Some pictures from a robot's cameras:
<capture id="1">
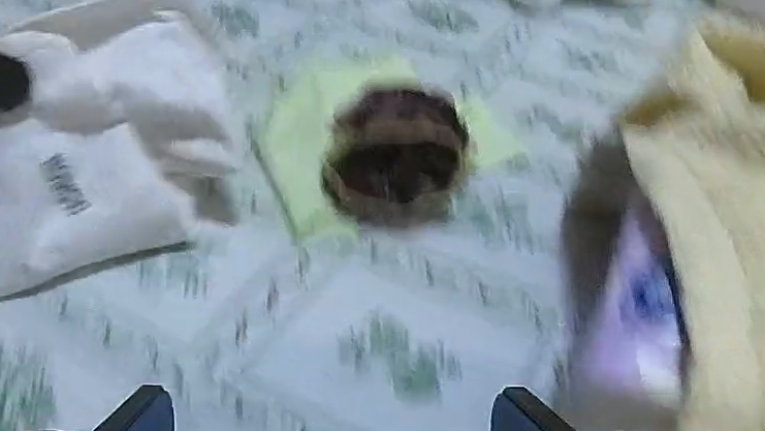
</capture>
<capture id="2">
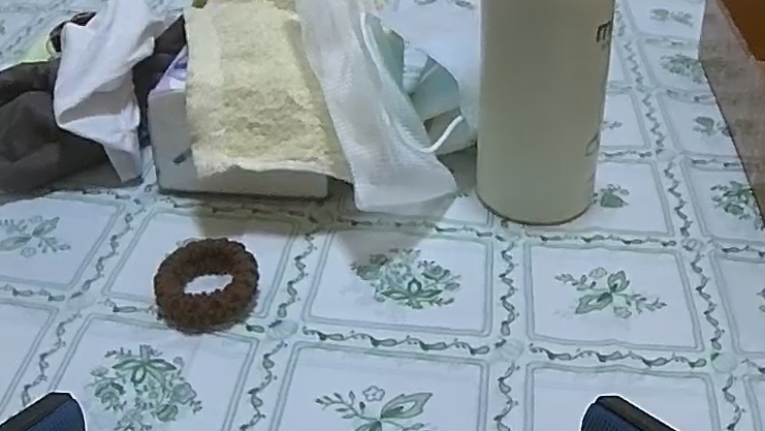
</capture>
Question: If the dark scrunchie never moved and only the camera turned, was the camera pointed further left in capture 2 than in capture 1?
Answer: No.

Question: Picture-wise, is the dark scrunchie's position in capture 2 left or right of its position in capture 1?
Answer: Left.

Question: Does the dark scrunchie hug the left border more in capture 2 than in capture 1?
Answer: Yes.

